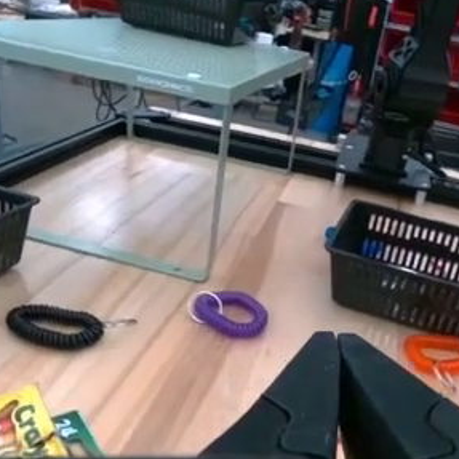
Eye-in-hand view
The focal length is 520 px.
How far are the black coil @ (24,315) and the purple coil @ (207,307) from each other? That's roughly 0.119 metres.
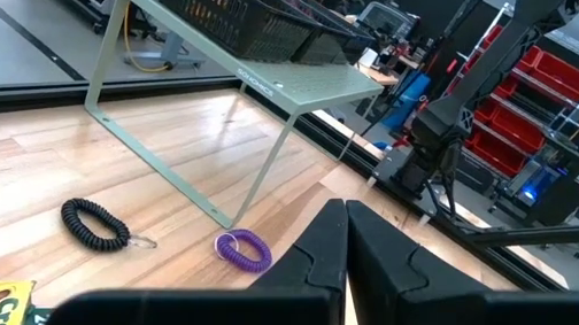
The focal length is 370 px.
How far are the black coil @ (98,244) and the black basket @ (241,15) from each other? That's roughly 0.215 metres.
